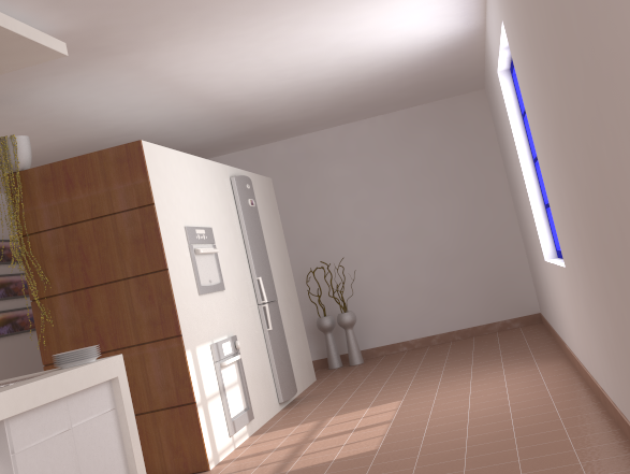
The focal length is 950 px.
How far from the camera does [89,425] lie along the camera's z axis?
438 cm

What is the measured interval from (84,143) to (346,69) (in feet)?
7.71

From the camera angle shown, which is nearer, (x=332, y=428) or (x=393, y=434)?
(x=393, y=434)

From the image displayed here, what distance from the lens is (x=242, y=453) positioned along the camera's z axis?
601 centimetres

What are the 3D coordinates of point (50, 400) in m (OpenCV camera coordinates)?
(-1.10, 0.68, 3.98)

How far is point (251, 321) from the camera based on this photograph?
7.36m

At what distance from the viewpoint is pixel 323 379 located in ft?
30.0

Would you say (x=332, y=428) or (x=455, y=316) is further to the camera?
(x=455, y=316)

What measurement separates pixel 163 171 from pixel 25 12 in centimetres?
173

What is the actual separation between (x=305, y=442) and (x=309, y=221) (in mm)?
4667

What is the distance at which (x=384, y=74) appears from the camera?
26.3 ft

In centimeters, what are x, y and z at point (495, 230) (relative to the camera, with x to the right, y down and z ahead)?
(188, -7, 1000)

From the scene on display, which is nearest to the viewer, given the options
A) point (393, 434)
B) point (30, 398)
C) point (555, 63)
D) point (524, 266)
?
point (555, 63)

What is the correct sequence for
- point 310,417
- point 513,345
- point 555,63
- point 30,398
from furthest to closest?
point 513,345
point 310,417
point 30,398
point 555,63

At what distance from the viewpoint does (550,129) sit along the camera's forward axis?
4.24 metres

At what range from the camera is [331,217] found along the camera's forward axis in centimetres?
1030

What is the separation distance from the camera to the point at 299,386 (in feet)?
27.9

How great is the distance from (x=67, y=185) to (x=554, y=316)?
3955 millimetres

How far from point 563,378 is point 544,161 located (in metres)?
1.75

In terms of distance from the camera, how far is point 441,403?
618 cm

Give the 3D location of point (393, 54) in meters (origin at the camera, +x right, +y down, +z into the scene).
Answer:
(0.61, -1.41, 7.30)

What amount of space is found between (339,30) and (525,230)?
134 inches

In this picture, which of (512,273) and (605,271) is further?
(512,273)
